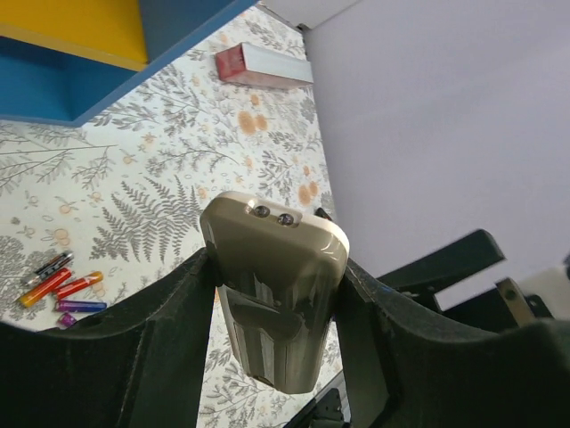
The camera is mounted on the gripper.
1. Is the spot at column 199, row 61 in front of the spot at column 343, row 354, as seen from the camera?
A: Yes
B: No
B
2. Determine the additional camera distance of the spot at column 149, row 31 over the spot at column 147, row 413.
A: 0.18 meters
B: 0.35 meters
C: 0.09 meters
D: 0.05 meters
A
3. Need depth of the spot at column 265, row 140 from the camera.
A: 5.77 meters
B: 2.71 meters
C: 1.28 meters
D: 0.60 meters
D
4. Find the distance between the spot at column 193, row 168 and the spot at column 343, row 354.
A: 0.38 meters
B: 0.18 meters
A
5. Can you tell me which is farther away, the spot at column 237, row 292 or the spot at column 193, row 168?
A: the spot at column 237, row 292
B: the spot at column 193, row 168
B
